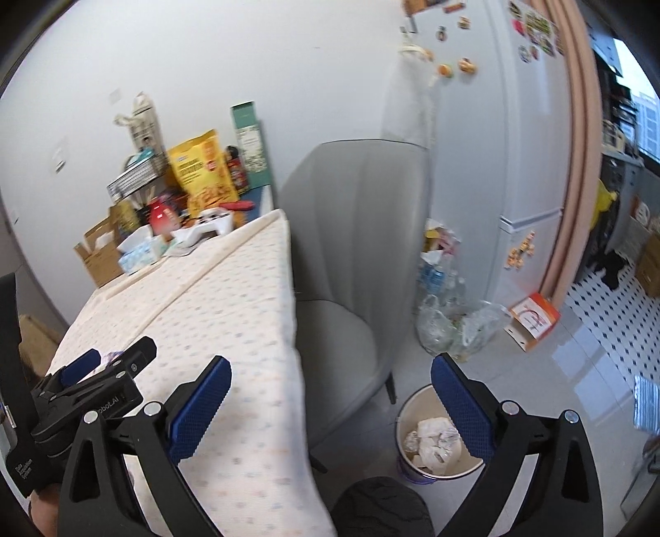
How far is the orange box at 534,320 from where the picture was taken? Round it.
It's about 0.89 m away.
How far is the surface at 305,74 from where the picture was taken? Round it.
It's about 0.76 m away.
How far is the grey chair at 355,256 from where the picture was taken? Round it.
It's about 0.65 m away.
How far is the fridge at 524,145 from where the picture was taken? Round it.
It's about 0.52 m away.
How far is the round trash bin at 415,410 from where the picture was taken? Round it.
It's about 0.56 m away.
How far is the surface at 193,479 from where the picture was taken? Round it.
It's about 0.17 m away.
